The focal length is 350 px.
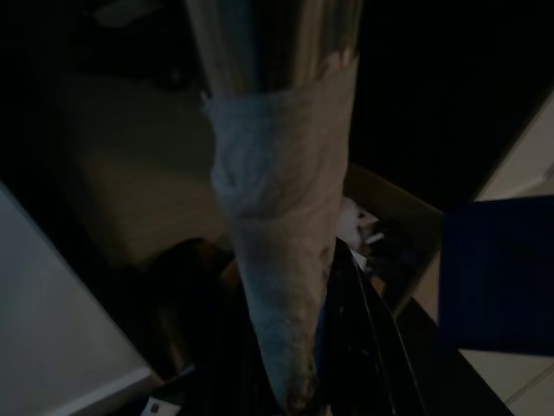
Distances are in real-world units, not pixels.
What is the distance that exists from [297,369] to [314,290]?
0.018 m

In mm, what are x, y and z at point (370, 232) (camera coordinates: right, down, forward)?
(211, 49, 799)

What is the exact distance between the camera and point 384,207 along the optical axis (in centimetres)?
81.9

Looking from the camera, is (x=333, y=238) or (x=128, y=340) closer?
(x=333, y=238)

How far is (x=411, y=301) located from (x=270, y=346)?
31.74 inches

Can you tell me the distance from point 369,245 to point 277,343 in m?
0.754

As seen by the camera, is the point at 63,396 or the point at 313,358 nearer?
the point at 313,358

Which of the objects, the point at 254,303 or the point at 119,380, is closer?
the point at 254,303

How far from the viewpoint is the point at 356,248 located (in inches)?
29.95

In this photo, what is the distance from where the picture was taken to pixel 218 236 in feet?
2.711

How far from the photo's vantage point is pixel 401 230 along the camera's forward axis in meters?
0.813

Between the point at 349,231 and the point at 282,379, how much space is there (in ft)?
2.304

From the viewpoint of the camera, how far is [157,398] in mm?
610

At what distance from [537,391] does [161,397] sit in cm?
70.5

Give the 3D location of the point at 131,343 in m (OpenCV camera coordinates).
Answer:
(-0.220, 0.198, 0.518)

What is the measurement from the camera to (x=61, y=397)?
530mm

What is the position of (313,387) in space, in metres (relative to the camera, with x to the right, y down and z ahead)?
(0.006, 0.032, 0.063)

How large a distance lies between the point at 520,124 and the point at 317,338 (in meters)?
0.730

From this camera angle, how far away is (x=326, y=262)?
5.6 centimetres

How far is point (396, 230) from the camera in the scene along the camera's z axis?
81.0cm

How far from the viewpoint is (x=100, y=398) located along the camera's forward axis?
1.868ft
